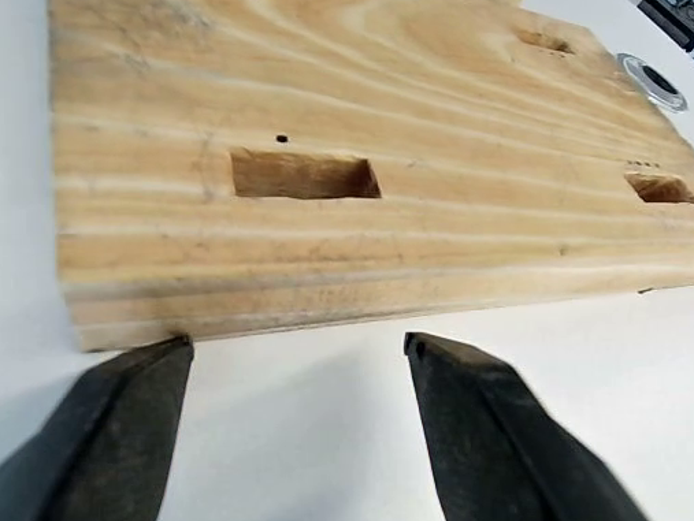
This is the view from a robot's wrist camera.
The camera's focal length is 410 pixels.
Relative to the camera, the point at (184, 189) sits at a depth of 9 cm.
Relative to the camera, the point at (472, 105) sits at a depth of 15 cm.
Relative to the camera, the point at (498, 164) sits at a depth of 14 cm.
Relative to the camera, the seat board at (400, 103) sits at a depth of 14 cm.
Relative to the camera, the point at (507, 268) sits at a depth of 12 cm.
